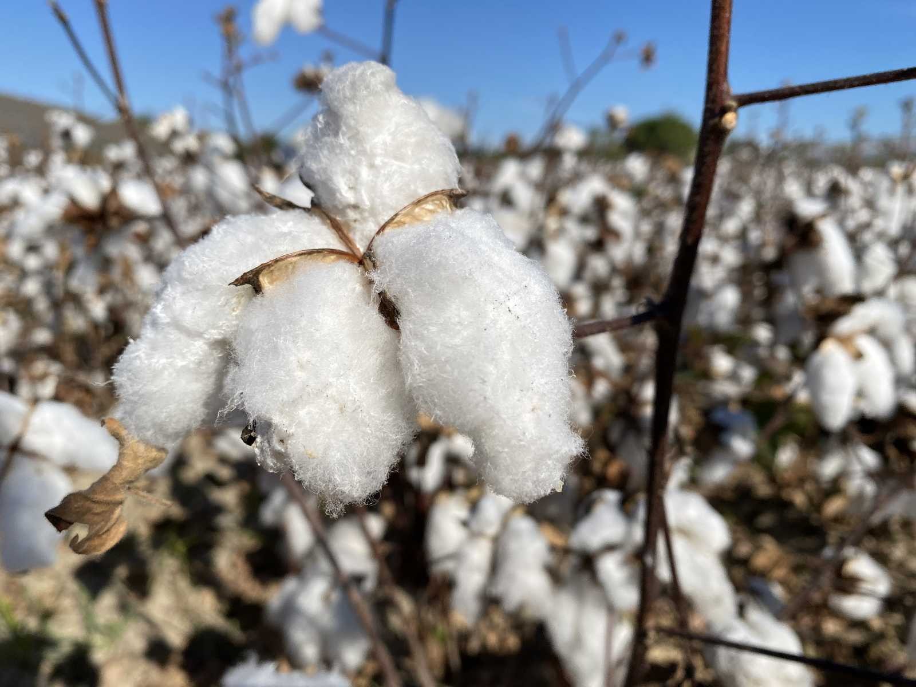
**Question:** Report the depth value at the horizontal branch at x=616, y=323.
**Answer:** 0.14 m

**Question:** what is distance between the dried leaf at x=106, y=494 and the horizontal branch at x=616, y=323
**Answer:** 0.10 m

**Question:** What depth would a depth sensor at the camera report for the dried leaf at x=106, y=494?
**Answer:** 0.13 m

